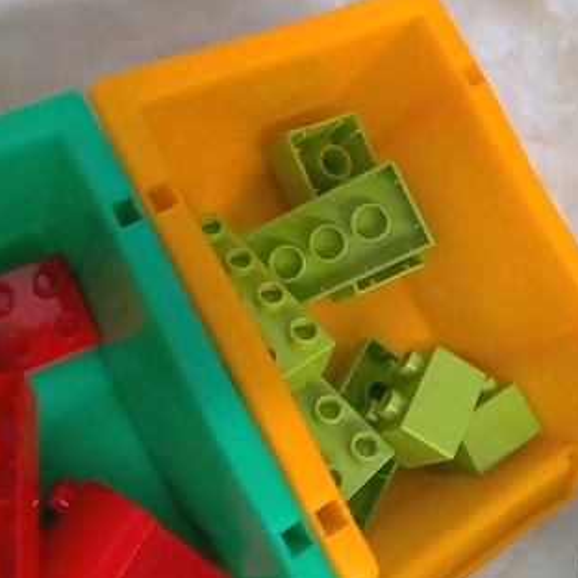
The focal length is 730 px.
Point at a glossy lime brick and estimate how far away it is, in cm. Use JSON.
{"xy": [352, 449], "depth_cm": 22.8}
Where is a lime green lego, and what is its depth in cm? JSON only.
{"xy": [295, 338], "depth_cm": 21.9}
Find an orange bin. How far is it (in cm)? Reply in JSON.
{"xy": [504, 291], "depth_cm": 24.4}
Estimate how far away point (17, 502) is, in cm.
17.4
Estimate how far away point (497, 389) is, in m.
0.259
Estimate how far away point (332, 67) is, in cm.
23.1
